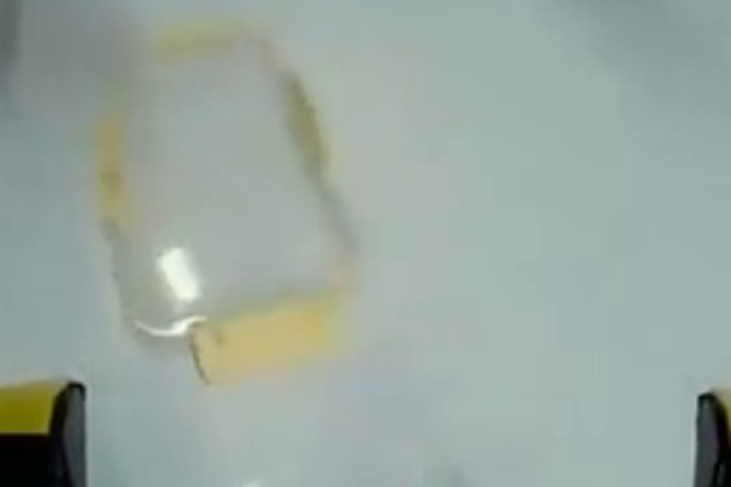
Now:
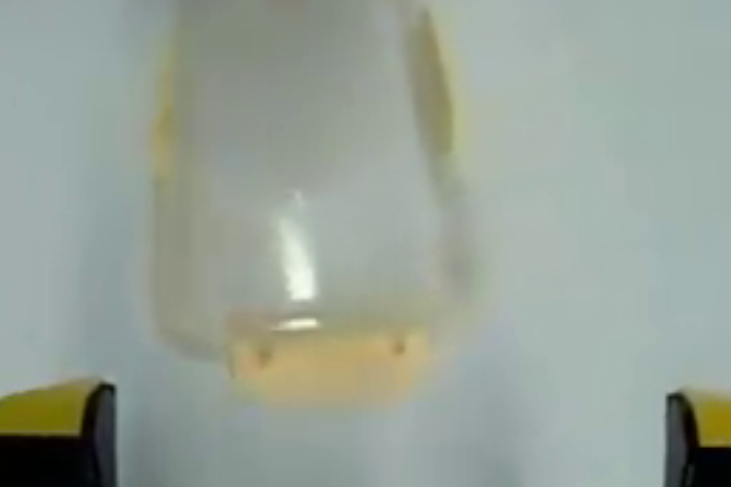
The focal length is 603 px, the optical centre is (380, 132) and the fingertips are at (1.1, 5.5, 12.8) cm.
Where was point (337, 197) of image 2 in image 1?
[245, 213]
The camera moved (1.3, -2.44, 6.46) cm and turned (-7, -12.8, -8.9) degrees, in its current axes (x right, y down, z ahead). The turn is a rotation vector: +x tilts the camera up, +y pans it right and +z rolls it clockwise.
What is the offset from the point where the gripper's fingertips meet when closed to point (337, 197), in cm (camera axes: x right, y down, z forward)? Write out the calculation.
Same point in image 1: (245, 213)
Lens distortion: small
Without the rotation = (245, 213) rotated by (7, 12.8, 8.9) degrees = (377, 127)
Shift in y = 127 - 197 = -70 px
Pixels from centre = 127 - 132 = -5 px
Depth = (focal length × move down - pixels from centre × move ahead) / shift = (603 × (-2.44) - (-5) × 6.46) / (-70) = (-1471.32 - (-32.3)) / (-70) = -1439.02 / (-70) = 20.6 cm
Right of the camera = (x - centre x) × depth / focal length = (337 - 380) × 20.6 / 603 = -1.5 cm
Down from the camera = (y - centre y) × depth / focal length = (197 - 132) × 20.6 / 603 = 2.2 cm
From the fingertips = (right, down, depth) - fingertips = (-1.5, 2.2, 20.6) - (1.1, 5.5, 12.8) = (-2.6, -3.3, 7.8) cm
Is that point where the fingertips would close? no
